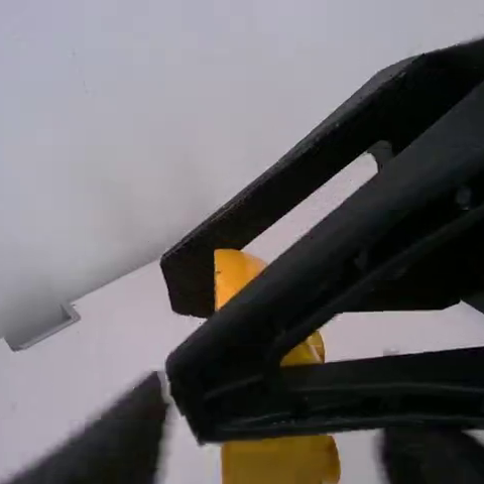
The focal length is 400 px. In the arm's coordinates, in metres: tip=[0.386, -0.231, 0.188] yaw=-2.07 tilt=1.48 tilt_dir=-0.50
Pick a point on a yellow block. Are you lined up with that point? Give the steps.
Yellow block: at (281, 461)
Spot straight below the gripper: below the picture
Offset right in the picture ≈ 0.001 m
Offset up in the picture ≈ -0.019 m, after correcting for the viewing angle (in raw pixels, the point is above the landing spot)
Picture right, in the arm's axes = (cos(yaw), sin(yaw)) = (cos(-2.07), sin(-2.07)) = (-0.479, -0.878)
Picture up, in the arm's axes = (-sin(yaw), cos(yaw)) = (0.878, -0.479)
Move = offset right × picture right + offset up × picture up = 0.001 × (-0.479, -0.878) + (-0.019) × (0.878, -0.479) = (-0.017, 0.008) m
Goal = tip + move = (0.386, -0.231) + (-0.017, 0.008) = (0.369, -0.223) m
Distance to move = √((-0.017)² + 0.008²) = 0.019 m
Lined up (within 0.02 m)? 0.019 < 0.02, so yes
